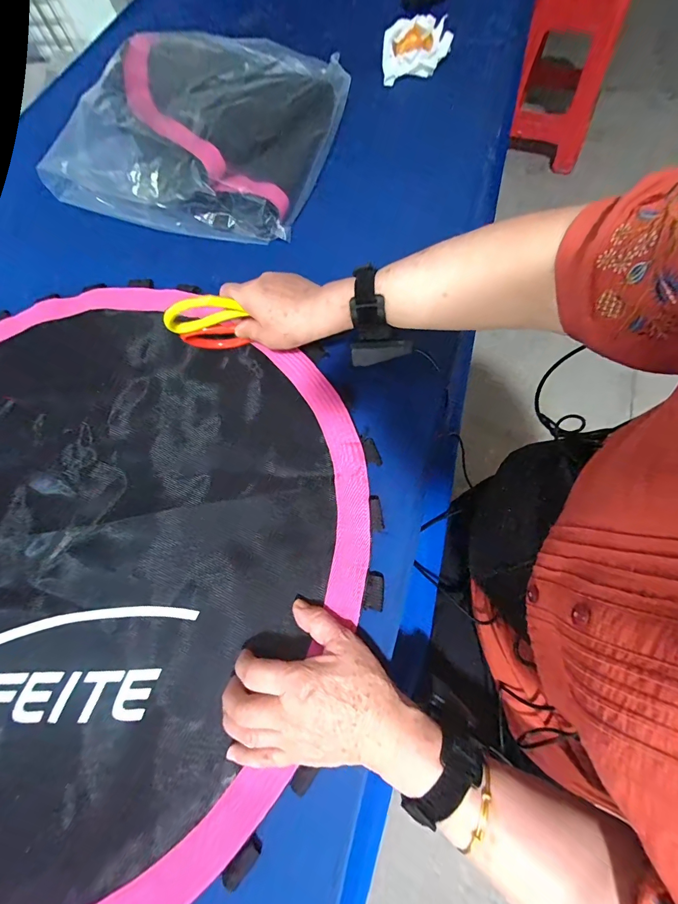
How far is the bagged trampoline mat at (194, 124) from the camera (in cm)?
61.6
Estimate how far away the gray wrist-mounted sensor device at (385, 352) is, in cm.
40.7
